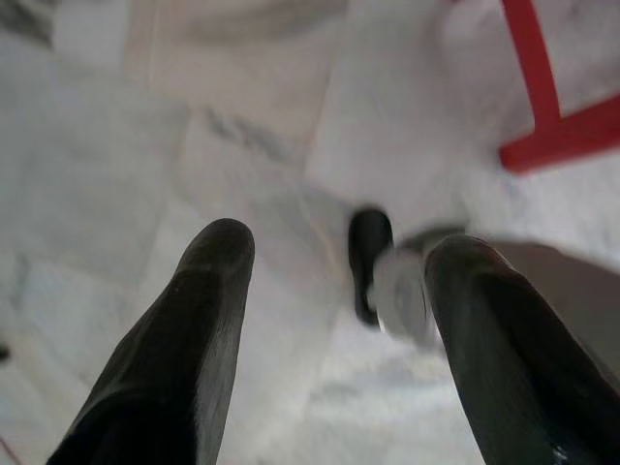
Let me know the depth of point [233, 89]. Report lengths in cm. A rough figure will do.
64
Let me know the depth of point [342, 257]. Report lengths in cm. A rough figure will do.
67
Let me know the depth of point [498, 319]. Report lengths in cm. A rough figure will do.
7
Let me know the depth of point [441, 180]. Report lengths in cm. A rough figure will do.
66
Let me know the depth of point [327, 434]. Report lengths in cm. A rough figure will do.
71
